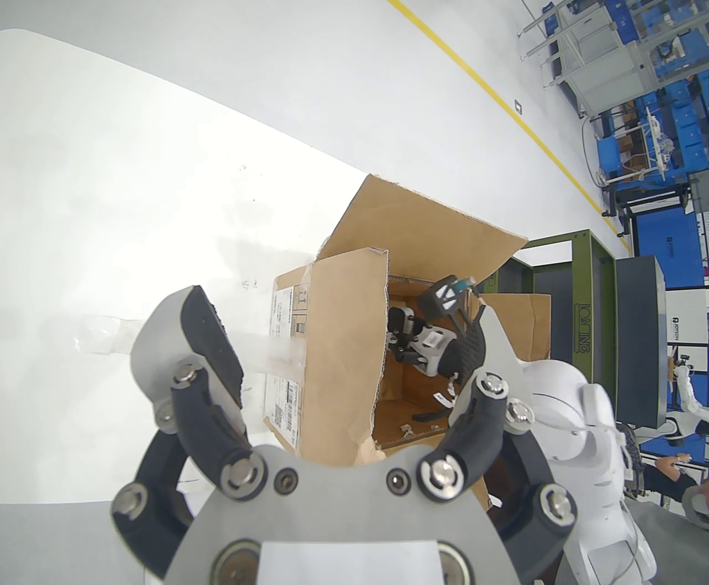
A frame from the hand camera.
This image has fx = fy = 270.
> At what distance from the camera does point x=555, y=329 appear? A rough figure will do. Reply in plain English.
About 1.1 m from the camera.
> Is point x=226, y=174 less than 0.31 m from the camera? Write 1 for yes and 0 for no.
0
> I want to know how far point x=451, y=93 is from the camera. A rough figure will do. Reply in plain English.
Roughly 1.8 m.
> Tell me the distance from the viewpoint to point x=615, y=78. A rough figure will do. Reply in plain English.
2.8 m.
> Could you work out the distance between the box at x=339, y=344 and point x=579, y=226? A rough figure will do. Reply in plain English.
4.2 m or so.
